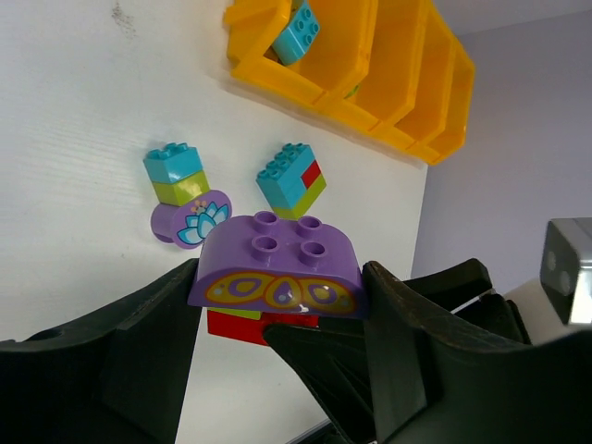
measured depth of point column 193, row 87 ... 12 inches
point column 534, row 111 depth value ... 26 inches
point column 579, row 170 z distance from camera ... 24 inches
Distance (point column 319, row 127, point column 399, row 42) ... 6 inches
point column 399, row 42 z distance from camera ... 18 inches
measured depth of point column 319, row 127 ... 18 inches
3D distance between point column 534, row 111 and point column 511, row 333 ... 25 inches
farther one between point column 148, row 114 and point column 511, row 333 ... point column 148, row 114
